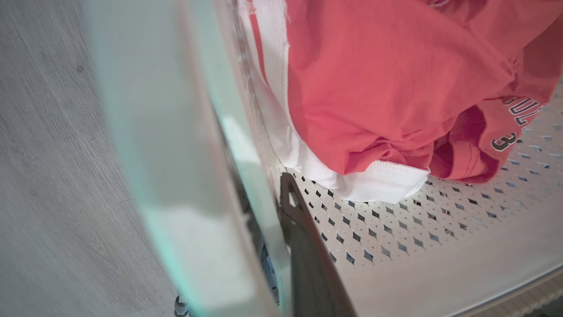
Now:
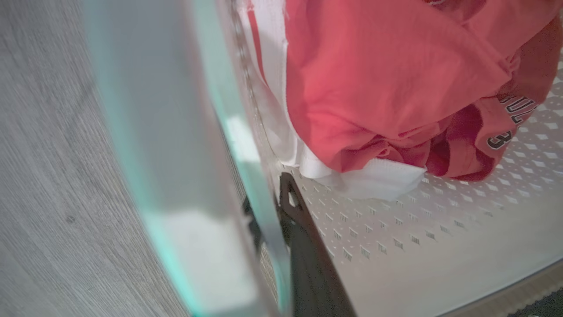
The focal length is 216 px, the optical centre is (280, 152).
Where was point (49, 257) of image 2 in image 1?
[61, 106]
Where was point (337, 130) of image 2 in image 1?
moved
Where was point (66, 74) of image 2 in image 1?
out of view
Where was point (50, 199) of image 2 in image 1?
[65, 50]
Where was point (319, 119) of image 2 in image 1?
moved
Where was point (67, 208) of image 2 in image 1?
[78, 59]
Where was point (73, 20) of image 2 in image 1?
out of view
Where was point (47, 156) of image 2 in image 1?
[65, 12]
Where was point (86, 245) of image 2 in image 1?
[91, 96]
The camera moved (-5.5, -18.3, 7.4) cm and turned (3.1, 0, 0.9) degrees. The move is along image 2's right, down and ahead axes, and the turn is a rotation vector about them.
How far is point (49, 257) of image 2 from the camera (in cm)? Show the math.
In image 1: (61, 106)
Lens distortion: too large to triangulate
Depth ≈ 25.5 cm
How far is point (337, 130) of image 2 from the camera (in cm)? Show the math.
In image 1: it moved, so can't triangulate
Depth ≈ 15.5 cm
